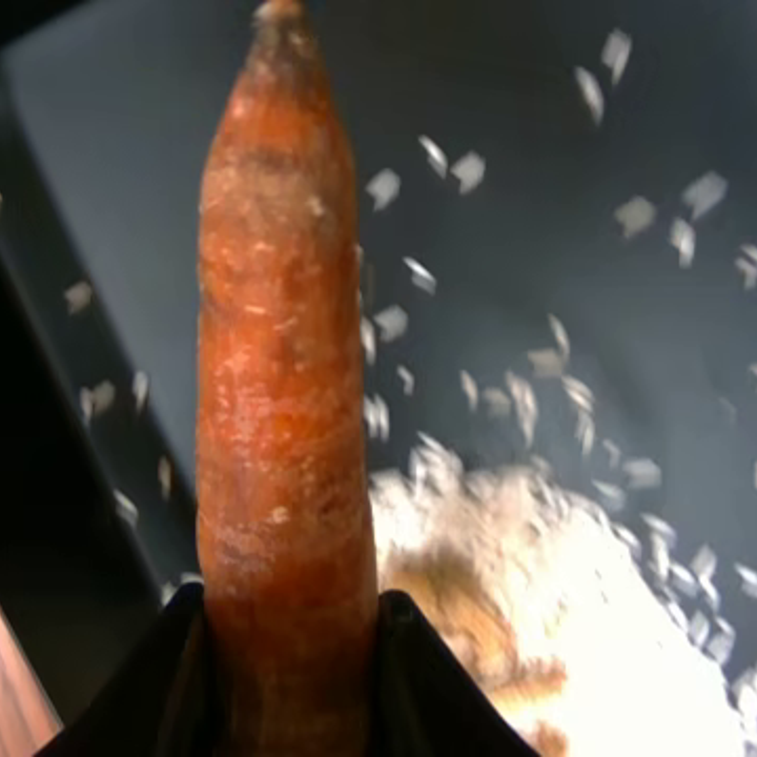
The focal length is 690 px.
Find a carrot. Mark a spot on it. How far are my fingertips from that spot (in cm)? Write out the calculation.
Where the fingertips would meet: at (287, 621), depth ≈ 9.5 cm
Carrot: at (284, 514), depth ≈ 7.7 cm
Ahead = object depth − fingertip depth = 7.7 − 9.5 = -1.8 cm
Right of the fingertips ≈ 0.0 cm
Down from the fingertips ≈ -1.9 cm
Distance = √(ahead² + right² + down²) = √((-1.8)² + 0.0² + (-1.9)²) = 2.6 cm
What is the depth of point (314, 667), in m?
0.08
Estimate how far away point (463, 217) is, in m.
0.14
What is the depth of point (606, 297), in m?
0.14
